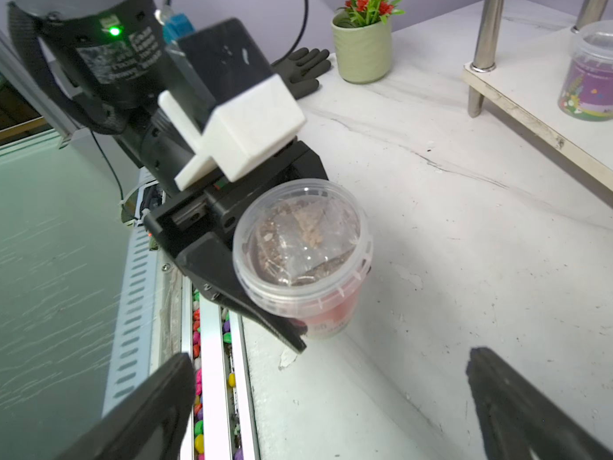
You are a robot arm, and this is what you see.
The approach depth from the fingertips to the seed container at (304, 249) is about 0.06 meters.
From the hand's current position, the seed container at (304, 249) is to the left.
